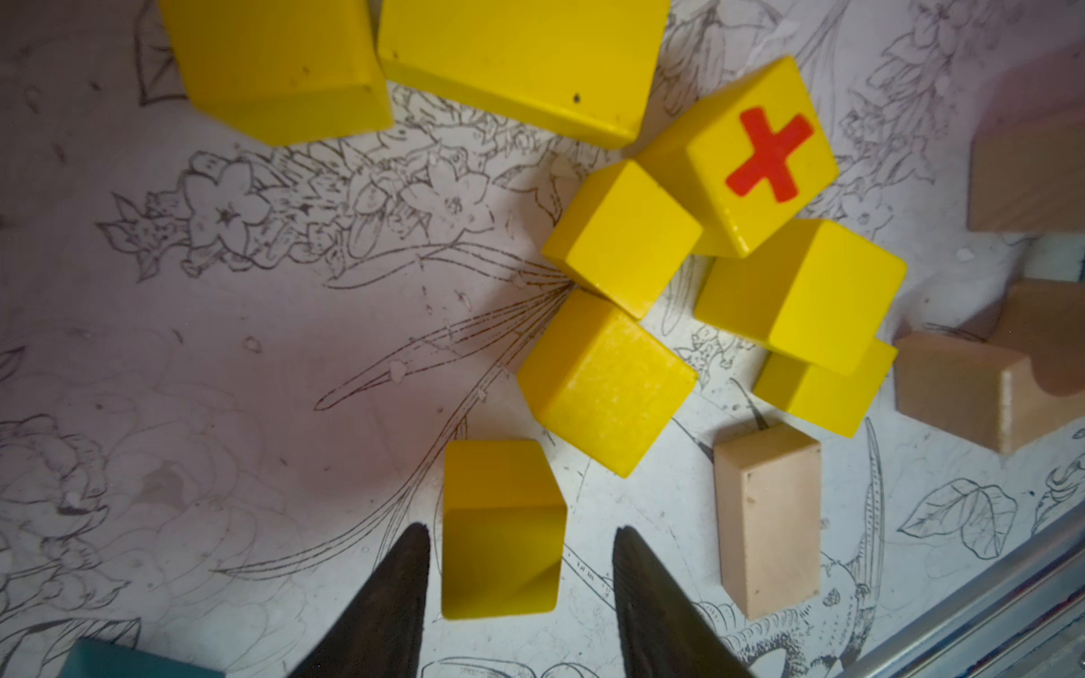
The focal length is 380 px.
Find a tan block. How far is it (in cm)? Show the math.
Position in the image: (766, 464)
Edges: (766, 429), (776, 611)
Apparent size = √((776 − 766)² + (611 − 429)²) = 182 px
Actual size ≈ 6.2 cm
Depth = focal length × actual size ÷ apparent size = 380 × 6.2 ÷ 182 = 12.9 cm
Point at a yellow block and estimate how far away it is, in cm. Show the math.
Position in the image: (503, 540)
Edges: (443, 529), (564, 529)
Apparent size = 564 − 443 = 121 px
Actual size ≈ 2.9 cm
Depth = focal length × actual size ÷ apparent size = 380 × 2.9 ÷ 121 = 9.1 cm
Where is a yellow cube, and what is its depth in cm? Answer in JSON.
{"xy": [743, 161], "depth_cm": 8.2}
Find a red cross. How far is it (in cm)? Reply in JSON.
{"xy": [774, 147], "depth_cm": 8.2}
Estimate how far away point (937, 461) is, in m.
0.156
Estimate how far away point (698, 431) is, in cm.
13.1
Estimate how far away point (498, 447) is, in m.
0.112
